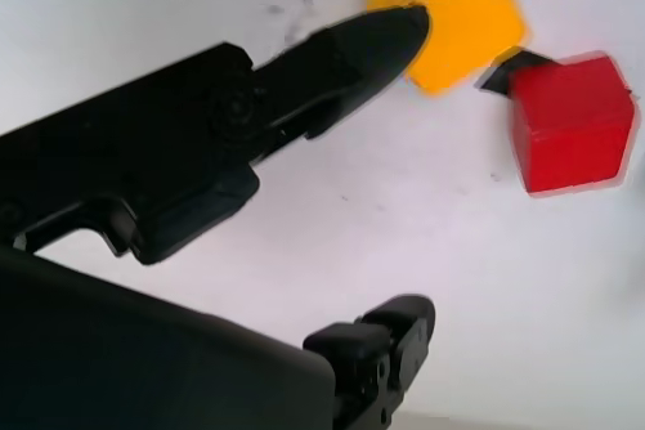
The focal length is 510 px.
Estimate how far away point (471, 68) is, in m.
0.21
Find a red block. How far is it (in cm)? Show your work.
Pixel: (574, 110)
Edges: (563, 63), (584, 183)
Apparent size = sqrt((584 - 563)^2 + (183 - 63)^2) = 122 px
True size ≈ 6.3 cm
Depth = focal length * true size / apparent size = 510 * 6.3 / 122 = 26.3 cm
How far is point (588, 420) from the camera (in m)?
0.78
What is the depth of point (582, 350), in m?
0.56
